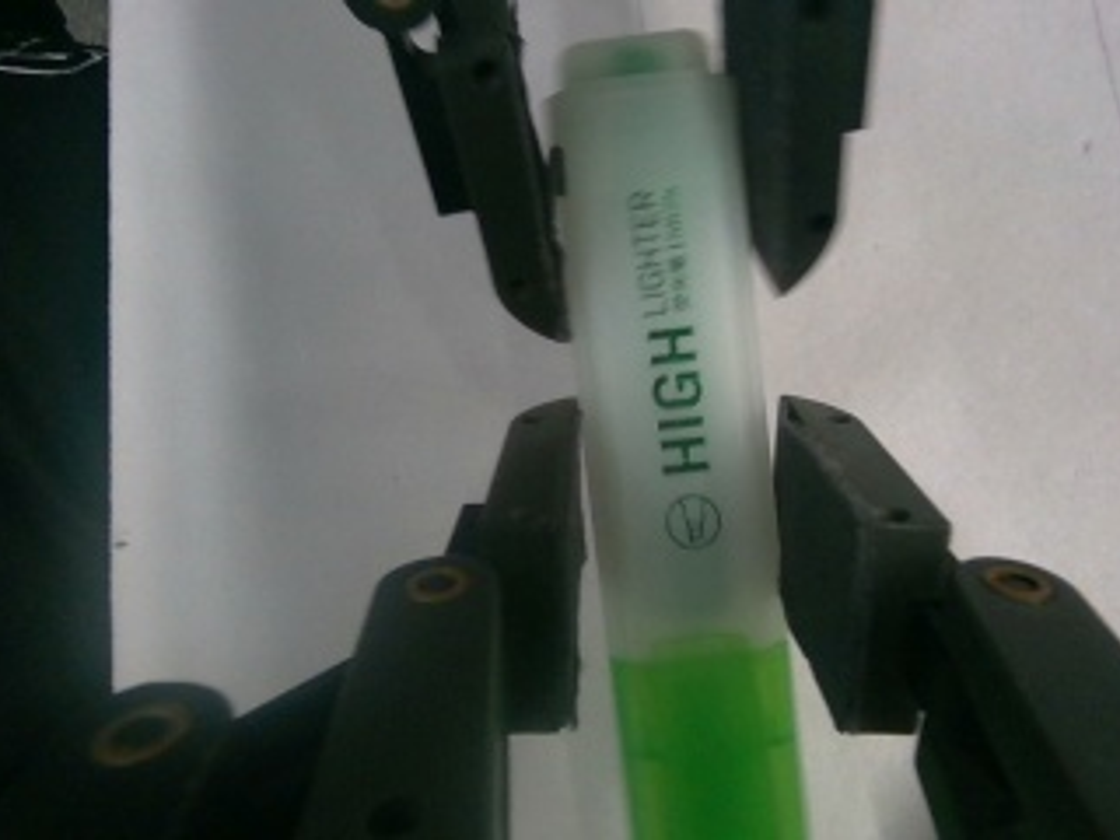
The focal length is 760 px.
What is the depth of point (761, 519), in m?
0.085
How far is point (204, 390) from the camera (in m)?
0.142
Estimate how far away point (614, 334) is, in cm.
8.5
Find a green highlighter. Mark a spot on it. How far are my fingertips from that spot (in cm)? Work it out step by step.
Where the fingertips would meet: pixel (671, 463), depth ≈ 11.2 cm
Green highlighter: pixel (652, 208), depth ≈ 8.4 cm
Ahead = object depth - fingertip depth = 8.4 - 11.2 = -2.8 cm
Right of the fingertips ≈ -0.4 cm
Down from the fingertips ≈ -3.0 cm
Straight-line distance = sqrt(ahead^2 + right^2 + down^2) = sqrt((-2.8)^2 + (-0.4)^2 + (-3.0)^2) = 4.1 cm
